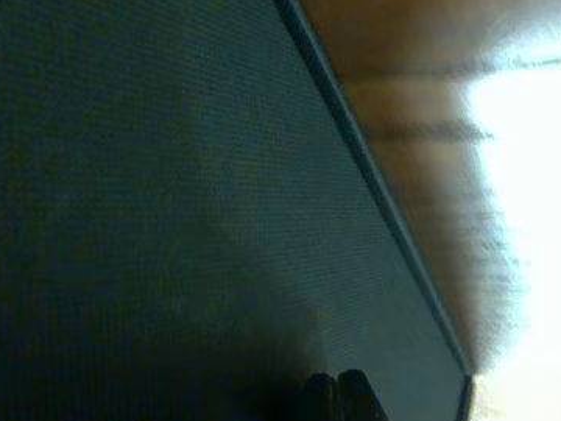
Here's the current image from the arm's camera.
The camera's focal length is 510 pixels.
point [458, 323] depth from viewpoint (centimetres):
14
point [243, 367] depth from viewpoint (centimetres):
9
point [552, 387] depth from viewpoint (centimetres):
15
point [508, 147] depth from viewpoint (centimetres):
9
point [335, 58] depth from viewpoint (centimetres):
10
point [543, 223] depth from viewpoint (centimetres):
10
